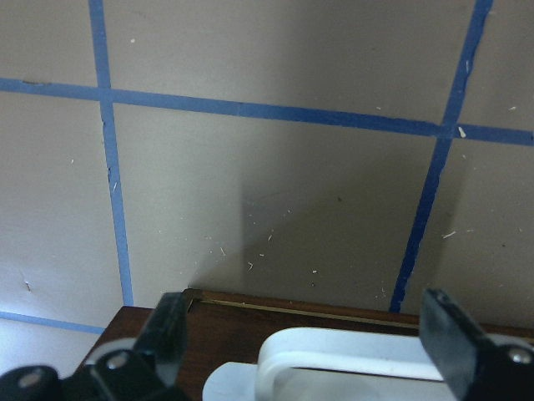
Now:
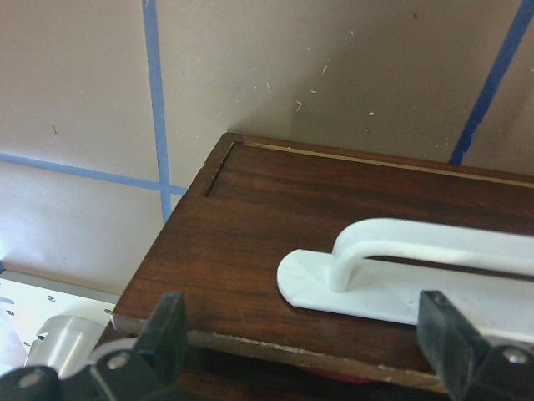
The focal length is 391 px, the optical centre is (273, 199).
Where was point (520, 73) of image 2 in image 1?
[434, 240]
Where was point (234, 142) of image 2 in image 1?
[194, 299]
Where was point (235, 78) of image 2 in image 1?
[193, 245]
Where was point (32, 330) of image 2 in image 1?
out of view
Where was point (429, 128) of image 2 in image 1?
[366, 282]
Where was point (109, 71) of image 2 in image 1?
[81, 240]
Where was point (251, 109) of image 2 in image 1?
[209, 269]
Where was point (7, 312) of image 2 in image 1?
out of view
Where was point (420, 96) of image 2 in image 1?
[354, 258]
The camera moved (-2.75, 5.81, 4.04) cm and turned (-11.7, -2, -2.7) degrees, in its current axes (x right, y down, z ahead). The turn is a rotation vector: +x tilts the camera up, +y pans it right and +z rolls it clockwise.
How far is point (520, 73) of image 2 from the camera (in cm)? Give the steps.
In image 1: (434, 240)
Lens distortion: small
Corrected for the turn = (434, 240) rotated by (11.7, 2, 2.7) degrees = (450, 168)
Parallax in y = 168 - 73 = 95 px
Pixels from centre = 168 - 199 = -31 px
Depth = (focal length * move down - pixels from centre * move ahead) / parallax = (391 * 5.81 - (-31) * 4.04) / 95 = (2271.71 - (-125.24)) / 95 = 2396.95 / 95 = 25.2 cm
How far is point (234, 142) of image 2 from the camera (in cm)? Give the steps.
In image 1: (194, 299)
Lens distortion: small
Corrected for the turn = (194, 299) rotated by (11.7, 2, 2.7) degrees = (208, 213)
Parallax in y = 213 - 142 = 71 px
Pixels from centre = 213 - 199 = 14 px
Depth = (focal length * move down - pixels from centre * move ahead) / parallax = (391 * 5.81 - 14 * 4.04) / 71 = (2271.71 - 56.56) / 71 = 2215.15 / 71 = 31.2 cm
